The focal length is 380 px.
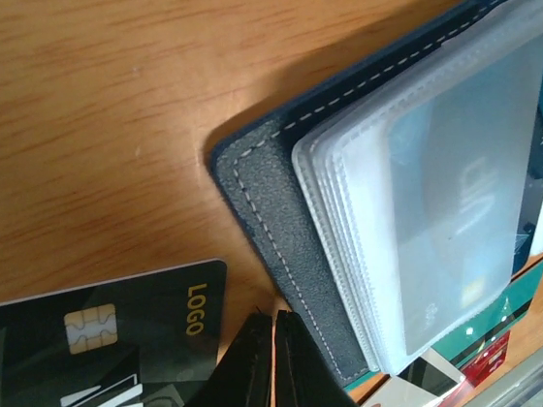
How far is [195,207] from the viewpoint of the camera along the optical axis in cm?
6.9

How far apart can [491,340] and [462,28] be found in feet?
0.637

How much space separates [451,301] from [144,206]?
93 millimetres

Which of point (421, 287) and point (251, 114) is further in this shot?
point (421, 287)

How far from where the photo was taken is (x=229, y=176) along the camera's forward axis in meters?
0.065

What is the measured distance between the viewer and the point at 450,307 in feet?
0.373

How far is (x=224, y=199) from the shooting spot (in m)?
0.071

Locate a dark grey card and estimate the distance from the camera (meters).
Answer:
(90, 337), 0.072 meters

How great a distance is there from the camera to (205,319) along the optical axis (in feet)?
0.279

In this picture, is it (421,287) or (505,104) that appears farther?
(421,287)

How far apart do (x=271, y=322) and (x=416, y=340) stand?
2.05 inches

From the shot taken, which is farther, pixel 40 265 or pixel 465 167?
pixel 465 167

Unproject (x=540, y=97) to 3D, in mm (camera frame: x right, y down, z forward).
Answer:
(59, -23, 83)

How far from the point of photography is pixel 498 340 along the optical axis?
8.51 inches

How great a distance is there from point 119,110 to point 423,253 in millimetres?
72

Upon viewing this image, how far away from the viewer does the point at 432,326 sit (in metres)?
0.114

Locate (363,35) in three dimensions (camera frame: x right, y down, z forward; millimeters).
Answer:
(16, -30, 66)

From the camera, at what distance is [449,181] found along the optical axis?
3.13 inches
